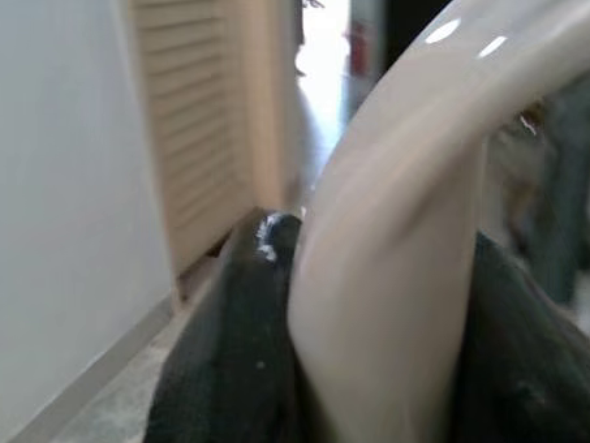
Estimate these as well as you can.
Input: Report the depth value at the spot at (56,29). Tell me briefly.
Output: Somewhere near 88.6 cm.
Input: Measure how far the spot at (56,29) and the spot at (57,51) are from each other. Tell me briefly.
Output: ~3.5 cm
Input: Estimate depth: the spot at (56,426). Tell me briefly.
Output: 98.5 cm or so.
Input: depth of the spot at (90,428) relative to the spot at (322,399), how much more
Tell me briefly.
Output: by 94.7 cm
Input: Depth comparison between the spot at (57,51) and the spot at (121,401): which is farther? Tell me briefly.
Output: Looks like the spot at (121,401).
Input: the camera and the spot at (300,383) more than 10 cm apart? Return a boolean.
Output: false
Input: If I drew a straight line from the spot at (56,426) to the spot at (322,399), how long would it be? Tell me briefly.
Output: Roughly 109.5 cm.
